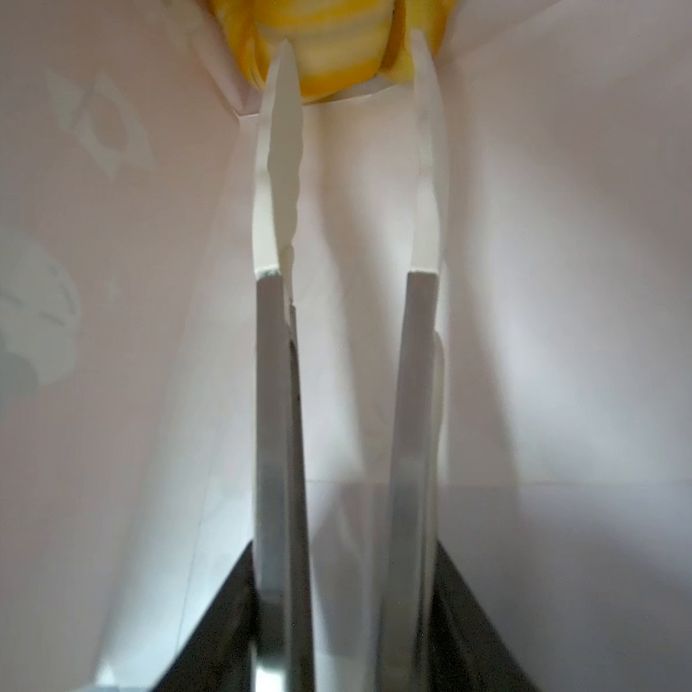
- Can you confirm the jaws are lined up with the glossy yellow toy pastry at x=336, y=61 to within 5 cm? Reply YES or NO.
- NO.
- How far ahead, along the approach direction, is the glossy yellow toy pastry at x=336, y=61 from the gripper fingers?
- 13.5 cm.
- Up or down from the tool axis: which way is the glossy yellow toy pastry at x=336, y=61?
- Up.
